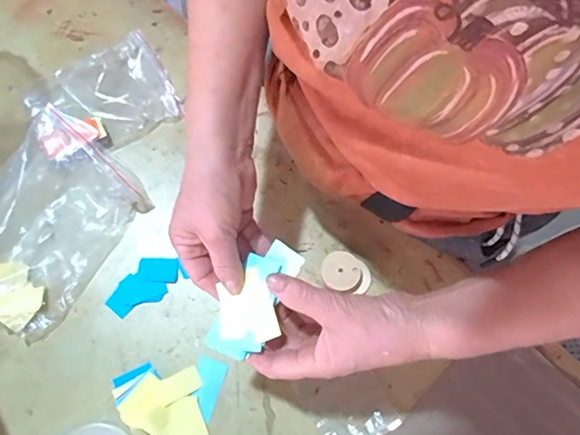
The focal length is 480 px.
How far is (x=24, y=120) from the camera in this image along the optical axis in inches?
22.34

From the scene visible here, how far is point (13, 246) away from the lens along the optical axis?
1.692 ft

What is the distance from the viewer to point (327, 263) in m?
0.524

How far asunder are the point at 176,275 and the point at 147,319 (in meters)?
0.056

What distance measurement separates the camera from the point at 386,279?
0.534m

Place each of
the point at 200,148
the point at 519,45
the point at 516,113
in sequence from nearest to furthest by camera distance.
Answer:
the point at 519,45
the point at 516,113
the point at 200,148

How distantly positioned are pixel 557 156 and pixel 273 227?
1.198ft

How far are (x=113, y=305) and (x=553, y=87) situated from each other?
0.461 m

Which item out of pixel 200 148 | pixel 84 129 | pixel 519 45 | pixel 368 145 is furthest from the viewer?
pixel 84 129

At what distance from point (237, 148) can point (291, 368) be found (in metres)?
0.173

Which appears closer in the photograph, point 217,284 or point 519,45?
point 519,45

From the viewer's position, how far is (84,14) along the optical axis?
623 mm

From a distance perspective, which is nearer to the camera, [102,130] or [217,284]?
[217,284]

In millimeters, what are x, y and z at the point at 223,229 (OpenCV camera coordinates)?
(-50, 9, 359)

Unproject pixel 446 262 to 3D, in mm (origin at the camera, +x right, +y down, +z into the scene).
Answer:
(176, 50, 544)

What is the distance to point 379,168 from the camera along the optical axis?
0.323m

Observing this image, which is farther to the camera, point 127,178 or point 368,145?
point 127,178

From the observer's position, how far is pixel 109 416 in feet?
1.570

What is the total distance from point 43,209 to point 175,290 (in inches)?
6.92

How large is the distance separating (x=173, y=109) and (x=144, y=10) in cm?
15.8

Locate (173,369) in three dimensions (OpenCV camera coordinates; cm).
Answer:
(-12.2, 16.0, 49.6)

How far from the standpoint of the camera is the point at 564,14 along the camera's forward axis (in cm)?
17.4

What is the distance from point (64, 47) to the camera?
0.605 metres
